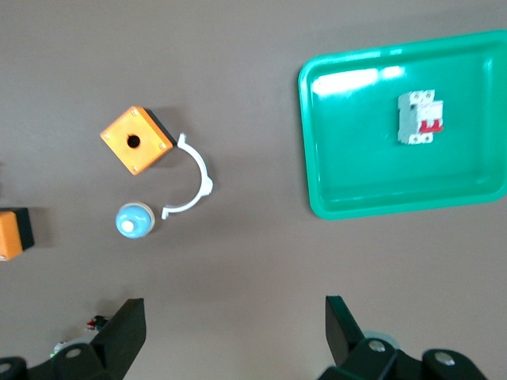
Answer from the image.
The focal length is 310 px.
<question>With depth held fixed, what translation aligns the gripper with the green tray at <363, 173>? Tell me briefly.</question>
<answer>You'd go 201mm to the right and 47mm up.</answer>
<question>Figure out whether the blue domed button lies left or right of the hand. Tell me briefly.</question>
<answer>Hmm, left.</answer>
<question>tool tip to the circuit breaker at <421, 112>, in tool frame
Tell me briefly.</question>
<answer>Approximately 255mm to the right, 140mm up and 294mm forward.</answer>
